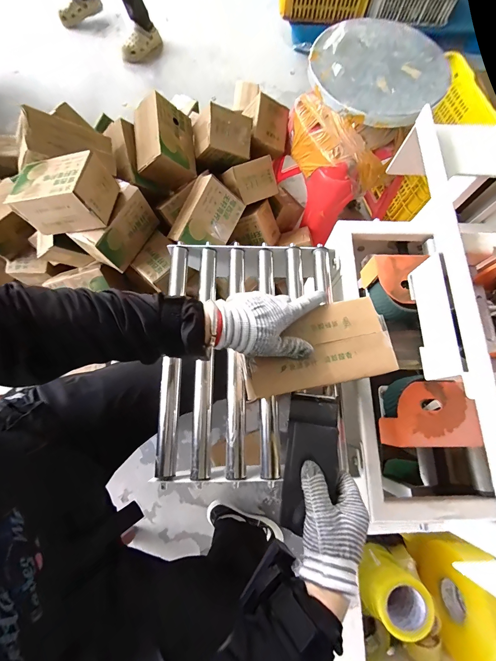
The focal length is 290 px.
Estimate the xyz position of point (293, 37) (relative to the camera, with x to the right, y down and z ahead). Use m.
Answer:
(0.197, -1.279, 1.259)

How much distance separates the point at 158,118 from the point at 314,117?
0.380 metres

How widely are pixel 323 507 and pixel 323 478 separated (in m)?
0.027

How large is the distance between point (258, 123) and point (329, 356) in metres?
0.715

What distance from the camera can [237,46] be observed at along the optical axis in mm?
1292

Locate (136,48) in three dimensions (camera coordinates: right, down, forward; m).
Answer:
(-0.478, -1.205, 1.233)

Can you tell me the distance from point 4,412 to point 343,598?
0.474 m

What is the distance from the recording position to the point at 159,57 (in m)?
1.283

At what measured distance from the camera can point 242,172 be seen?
2.431 feet

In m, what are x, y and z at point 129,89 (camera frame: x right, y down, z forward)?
(-0.546, -1.107, 1.322)

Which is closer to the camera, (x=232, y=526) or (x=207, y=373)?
(x=207, y=373)

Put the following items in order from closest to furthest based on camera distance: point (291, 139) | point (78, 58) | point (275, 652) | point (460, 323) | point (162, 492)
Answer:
point (275, 652) < point (460, 323) < point (291, 139) < point (162, 492) < point (78, 58)

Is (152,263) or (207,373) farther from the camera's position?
(152,263)

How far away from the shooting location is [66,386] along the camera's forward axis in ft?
1.511

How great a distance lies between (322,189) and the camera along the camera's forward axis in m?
0.776

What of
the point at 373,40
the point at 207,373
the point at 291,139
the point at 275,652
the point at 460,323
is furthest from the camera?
the point at 291,139

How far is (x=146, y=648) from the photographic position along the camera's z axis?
0.386 m

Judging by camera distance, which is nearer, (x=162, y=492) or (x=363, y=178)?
(x=363, y=178)

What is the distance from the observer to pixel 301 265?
1.814 ft

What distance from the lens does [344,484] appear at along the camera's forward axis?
1.067 feet

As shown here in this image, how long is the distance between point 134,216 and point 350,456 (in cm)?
69.2

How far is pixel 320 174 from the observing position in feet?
2.463

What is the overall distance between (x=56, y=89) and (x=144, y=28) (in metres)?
0.462
